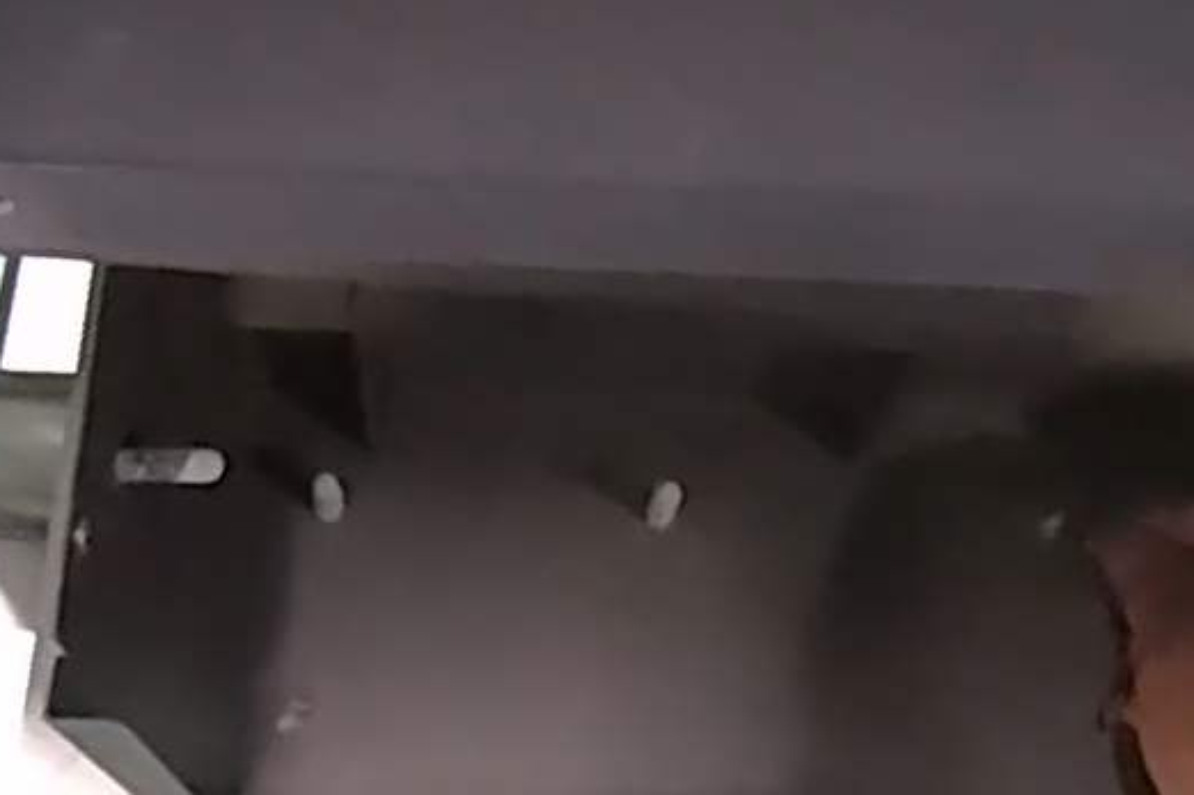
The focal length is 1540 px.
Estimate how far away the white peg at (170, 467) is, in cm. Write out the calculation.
Opposite edges: (112, 467), (227, 467)
True size ≈ 2.6 cm
Size in pixels = 227 − 112 = 115 px
Distance from the camera = focal length × true size ÷ size in pixels = 1540 × 2.6 ÷ 115 = 34.8 cm
